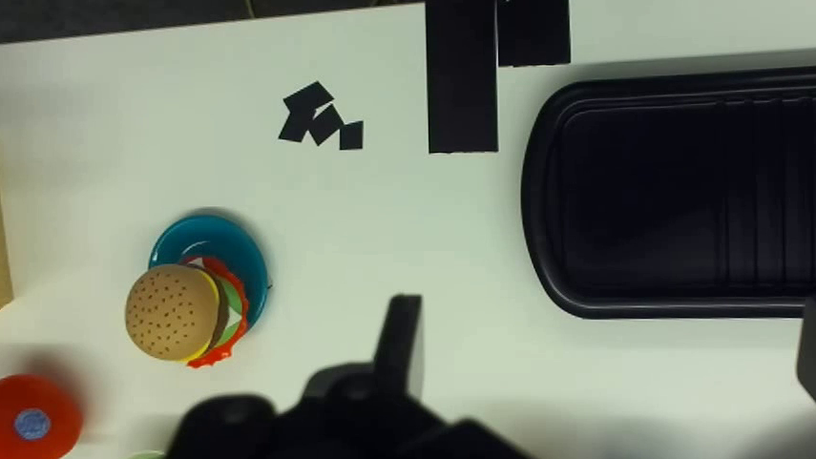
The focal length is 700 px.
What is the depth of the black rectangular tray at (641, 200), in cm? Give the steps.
True size ≈ 15.1 cm
Edge pixels: (738, 71), (739, 316)
Size in the image = √((739 - 738)² + (316 - 71)²) = 245 px
Depth = focal length × true size / size in the image = 700 × 15.1 / 245 = 43.1 cm
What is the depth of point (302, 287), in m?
0.516
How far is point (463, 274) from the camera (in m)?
0.492
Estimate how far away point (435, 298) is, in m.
0.498
